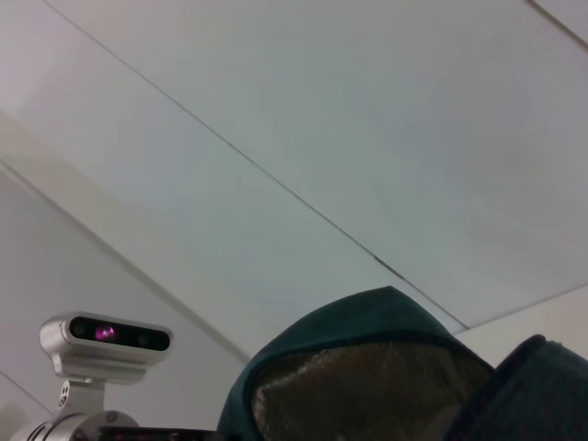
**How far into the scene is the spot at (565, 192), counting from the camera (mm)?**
481 millimeters, roughly.

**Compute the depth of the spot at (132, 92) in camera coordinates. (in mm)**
It's roughly 730 millimeters from the lens.

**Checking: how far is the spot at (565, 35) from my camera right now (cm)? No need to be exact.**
About 39 centimeters.

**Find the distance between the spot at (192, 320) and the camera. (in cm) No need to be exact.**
That's 135 centimeters.

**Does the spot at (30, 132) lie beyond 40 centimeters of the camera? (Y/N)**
Y

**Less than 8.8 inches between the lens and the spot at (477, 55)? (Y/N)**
N

